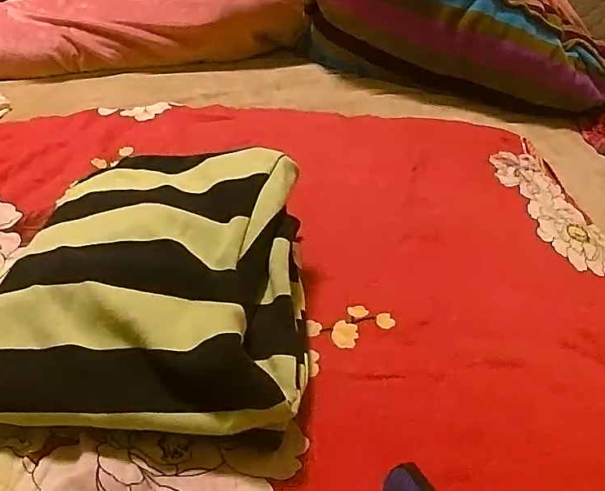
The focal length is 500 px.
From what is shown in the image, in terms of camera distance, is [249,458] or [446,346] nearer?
[249,458]

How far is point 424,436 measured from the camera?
0.270m

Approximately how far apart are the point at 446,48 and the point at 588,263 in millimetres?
440

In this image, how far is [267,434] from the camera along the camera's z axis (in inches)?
10.40

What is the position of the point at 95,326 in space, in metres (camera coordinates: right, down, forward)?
(-0.114, 0.044, 0.257)

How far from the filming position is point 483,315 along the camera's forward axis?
36.5cm

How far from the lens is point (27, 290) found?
0.887ft

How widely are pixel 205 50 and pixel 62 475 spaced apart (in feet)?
2.616

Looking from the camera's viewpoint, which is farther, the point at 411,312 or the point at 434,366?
the point at 411,312

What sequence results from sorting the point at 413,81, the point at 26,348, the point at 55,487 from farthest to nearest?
1. the point at 413,81
2. the point at 26,348
3. the point at 55,487

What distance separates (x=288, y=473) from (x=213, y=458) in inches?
1.63

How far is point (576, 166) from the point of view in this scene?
64.8 cm

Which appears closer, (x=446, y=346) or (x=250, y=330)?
(x=250, y=330)

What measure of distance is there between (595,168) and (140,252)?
26.34 inches

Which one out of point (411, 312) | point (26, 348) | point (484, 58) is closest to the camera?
point (26, 348)

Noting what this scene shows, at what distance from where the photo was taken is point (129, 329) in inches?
9.93

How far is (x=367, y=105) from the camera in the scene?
0.736m

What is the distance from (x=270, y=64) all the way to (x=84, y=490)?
2.697 feet

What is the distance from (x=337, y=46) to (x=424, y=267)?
1.855 ft

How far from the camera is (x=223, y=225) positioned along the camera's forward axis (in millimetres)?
326

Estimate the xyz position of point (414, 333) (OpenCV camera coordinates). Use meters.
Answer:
(0.081, 0.059, 0.344)

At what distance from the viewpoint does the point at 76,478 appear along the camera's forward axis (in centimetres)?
22.4

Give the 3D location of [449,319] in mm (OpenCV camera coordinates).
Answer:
(111, 51, 359)
